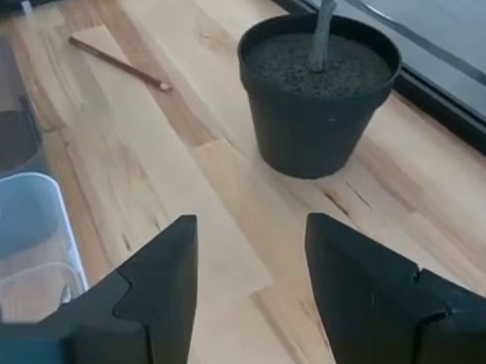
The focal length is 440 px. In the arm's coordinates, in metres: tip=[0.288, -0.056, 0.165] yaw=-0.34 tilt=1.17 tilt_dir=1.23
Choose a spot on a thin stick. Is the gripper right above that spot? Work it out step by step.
Thin stick: pixel (157, 83)
Going straight down, the gripper lands: below the image
Offset right in the image ≈ -0.068 m
Offset up in the image ≈ 0.330 m
Image right, in the arm's axes = (cos(yaw), sin(yaw)) = (cos(-0.34), sin(-0.34)) = (0.943, -0.333)
Image up, in the arm's axes = (-sin(yaw), cos(yaw)) = (0.333, 0.943)
Move = offset right × image right + offset up × image up = -0.068 × (0.943, -0.333) + 0.330 × (0.333, 0.943) = (0.046, 0.334) m
New position = tip + move = (0.288, -0.056) + (0.046, 0.334) = (0.334, 0.278) m
Distance to move = √(0.046² + 0.334²) = 0.337 m
Lined up (within 0.02 m)? 0.337 ≥ 0.02, so no
